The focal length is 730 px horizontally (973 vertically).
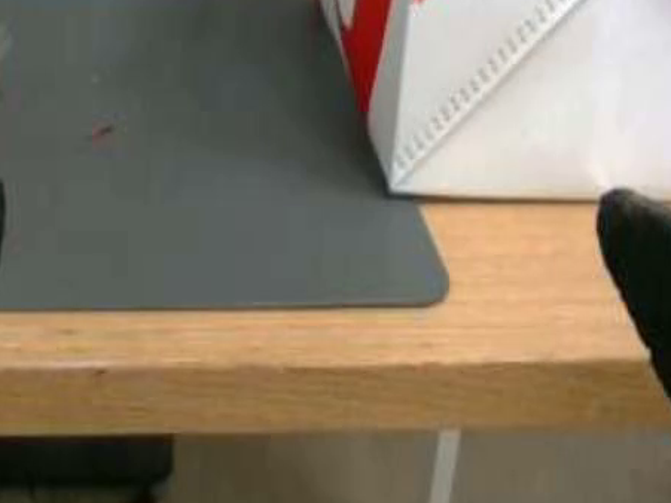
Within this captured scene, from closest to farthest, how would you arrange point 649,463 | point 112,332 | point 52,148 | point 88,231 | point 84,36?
point 112,332 < point 88,231 < point 52,148 < point 84,36 < point 649,463

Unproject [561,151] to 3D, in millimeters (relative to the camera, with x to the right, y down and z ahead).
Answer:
(94, -32, 318)

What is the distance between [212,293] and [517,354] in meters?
0.103

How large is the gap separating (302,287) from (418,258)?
48 mm

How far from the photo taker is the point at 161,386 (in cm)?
23.0

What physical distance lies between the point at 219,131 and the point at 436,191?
116 mm

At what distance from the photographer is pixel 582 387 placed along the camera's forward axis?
246mm

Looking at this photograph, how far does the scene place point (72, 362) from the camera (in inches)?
8.89

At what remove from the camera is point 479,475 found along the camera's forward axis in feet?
4.739

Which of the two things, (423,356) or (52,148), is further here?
(52,148)

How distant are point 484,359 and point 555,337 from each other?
0.090 feet

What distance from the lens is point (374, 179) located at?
33.3 centimetres

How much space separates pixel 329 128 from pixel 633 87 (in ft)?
0.460

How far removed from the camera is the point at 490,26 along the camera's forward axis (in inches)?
11.61

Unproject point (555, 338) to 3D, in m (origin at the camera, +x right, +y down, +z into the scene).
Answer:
(0.071, 0.021, 0.252)

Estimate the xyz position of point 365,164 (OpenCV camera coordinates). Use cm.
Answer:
(1.3, -3.1, 34.7)

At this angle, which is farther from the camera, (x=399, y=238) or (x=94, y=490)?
(x=94, y=490)

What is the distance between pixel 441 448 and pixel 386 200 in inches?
34.05

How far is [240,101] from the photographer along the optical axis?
400mm

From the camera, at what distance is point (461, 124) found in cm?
30.8

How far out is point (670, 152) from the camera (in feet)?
1.060

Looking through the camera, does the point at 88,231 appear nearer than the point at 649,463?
Yes

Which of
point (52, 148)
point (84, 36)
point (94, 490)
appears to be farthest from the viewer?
point (94, 490)
